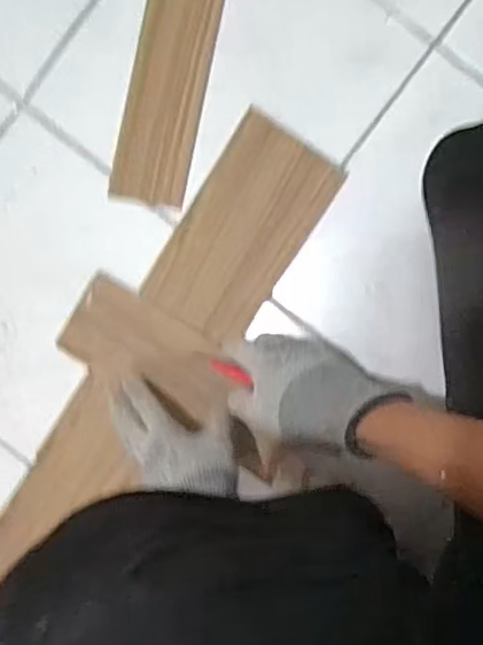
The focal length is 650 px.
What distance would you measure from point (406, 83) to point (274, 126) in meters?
0.140

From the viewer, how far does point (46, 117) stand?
2.361 feet

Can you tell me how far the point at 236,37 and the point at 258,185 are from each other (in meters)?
0.148

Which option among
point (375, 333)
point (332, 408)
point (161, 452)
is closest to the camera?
point (332, 408)

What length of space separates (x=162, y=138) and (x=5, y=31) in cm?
19.5

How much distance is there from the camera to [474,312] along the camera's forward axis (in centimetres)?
50.2

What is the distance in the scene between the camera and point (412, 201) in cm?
63.7

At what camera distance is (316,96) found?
26.37 inches

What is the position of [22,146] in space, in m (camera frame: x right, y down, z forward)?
(-0.224, -0.181, 0.725)

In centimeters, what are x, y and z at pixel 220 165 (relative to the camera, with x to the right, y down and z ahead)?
(-1.8, -15.8, 68.3)

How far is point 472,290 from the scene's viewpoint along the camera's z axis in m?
0.508

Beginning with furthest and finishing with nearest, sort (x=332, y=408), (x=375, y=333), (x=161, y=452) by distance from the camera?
(x=375, y=333) > (x=161, y=452) > (x=332, y=408)

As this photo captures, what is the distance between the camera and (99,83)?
0.708 m

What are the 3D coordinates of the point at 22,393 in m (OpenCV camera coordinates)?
(-0.233, 0.078, 0.731)

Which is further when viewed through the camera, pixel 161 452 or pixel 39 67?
pixel 39 67

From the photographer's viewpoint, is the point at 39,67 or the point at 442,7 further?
the point at 39,67

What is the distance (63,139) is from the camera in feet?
2.349

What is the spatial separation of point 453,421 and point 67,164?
1.604 feet

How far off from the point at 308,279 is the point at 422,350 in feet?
0.457

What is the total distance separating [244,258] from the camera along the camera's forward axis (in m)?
0.677

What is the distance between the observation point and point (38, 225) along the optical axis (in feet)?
2.357

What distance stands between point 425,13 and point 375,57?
63 mm

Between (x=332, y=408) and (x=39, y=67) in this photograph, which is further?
(x=39, y=67)
